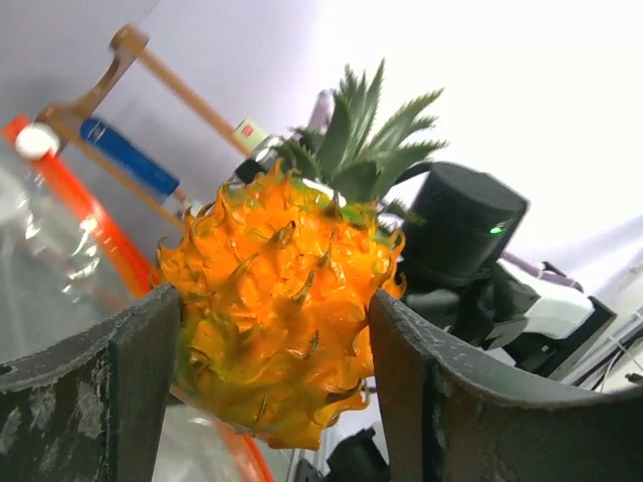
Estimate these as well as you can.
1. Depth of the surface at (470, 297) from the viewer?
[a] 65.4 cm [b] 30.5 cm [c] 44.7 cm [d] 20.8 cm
b
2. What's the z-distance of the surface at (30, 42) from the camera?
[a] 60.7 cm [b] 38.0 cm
a
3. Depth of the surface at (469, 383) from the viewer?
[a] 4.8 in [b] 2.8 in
b
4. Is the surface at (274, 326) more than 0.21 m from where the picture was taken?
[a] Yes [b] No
b
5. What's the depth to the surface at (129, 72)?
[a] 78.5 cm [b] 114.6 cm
a
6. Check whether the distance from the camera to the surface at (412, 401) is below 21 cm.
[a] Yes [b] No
a
